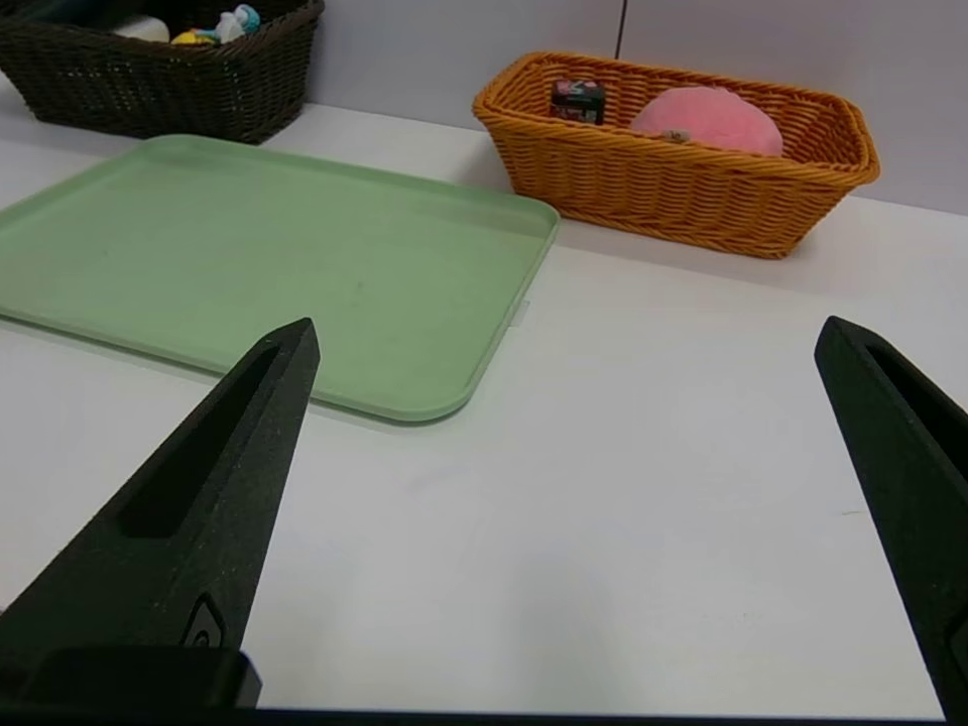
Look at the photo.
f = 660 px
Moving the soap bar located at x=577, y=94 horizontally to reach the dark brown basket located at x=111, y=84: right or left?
left
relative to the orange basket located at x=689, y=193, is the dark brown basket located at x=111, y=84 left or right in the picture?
left
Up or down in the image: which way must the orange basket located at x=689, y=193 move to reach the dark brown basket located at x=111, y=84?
up
